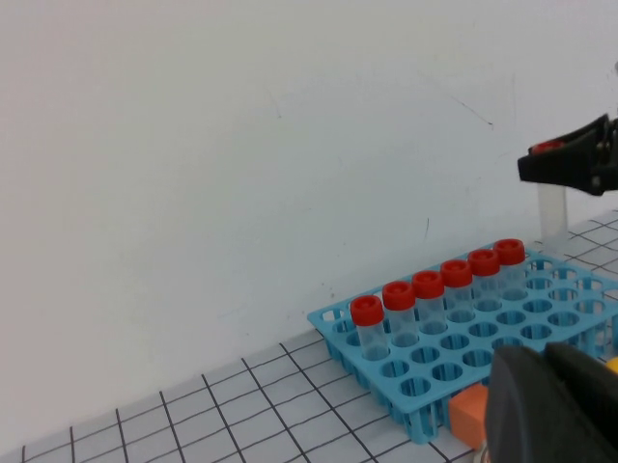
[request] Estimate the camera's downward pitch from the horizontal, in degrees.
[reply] 19 deg
